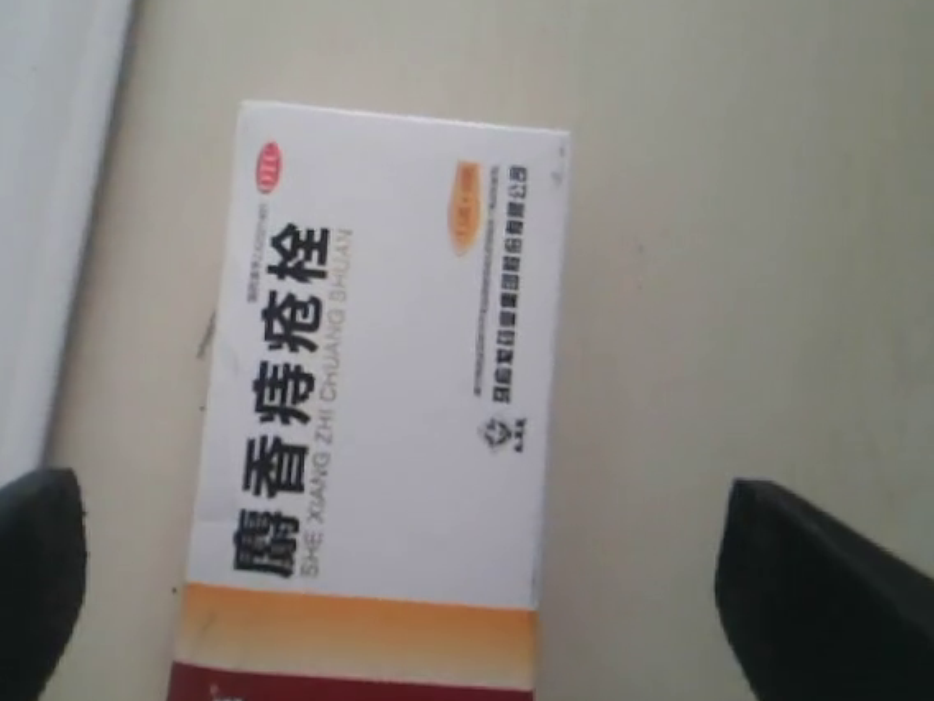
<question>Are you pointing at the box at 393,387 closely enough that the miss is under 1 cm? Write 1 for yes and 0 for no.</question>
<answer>0</answer>
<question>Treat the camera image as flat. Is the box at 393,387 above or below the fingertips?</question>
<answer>above</answer>
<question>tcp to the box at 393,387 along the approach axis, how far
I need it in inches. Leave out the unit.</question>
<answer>0.3</answer>
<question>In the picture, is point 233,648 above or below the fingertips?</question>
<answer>below</answer>
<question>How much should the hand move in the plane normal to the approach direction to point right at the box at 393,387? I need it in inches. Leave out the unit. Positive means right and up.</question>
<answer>[-0.1, 0.8]</answer>
